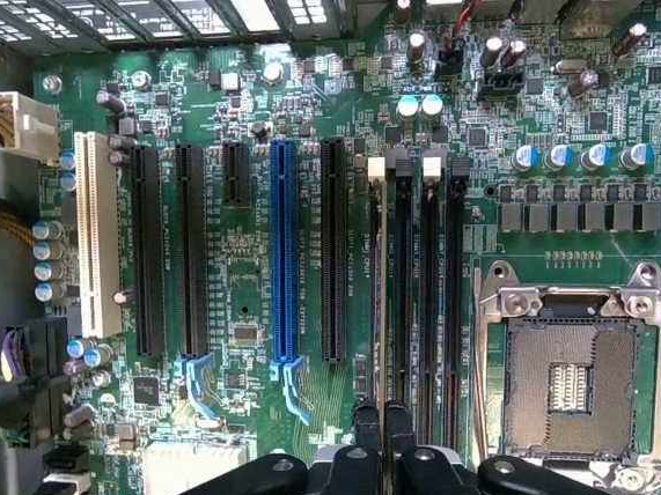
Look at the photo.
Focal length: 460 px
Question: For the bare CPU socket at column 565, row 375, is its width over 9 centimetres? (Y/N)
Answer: N

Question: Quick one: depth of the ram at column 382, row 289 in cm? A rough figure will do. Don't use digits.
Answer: Nineteen centimetres

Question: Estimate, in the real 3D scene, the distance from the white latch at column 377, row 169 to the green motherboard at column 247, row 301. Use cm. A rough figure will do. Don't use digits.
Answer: Eight centimetres

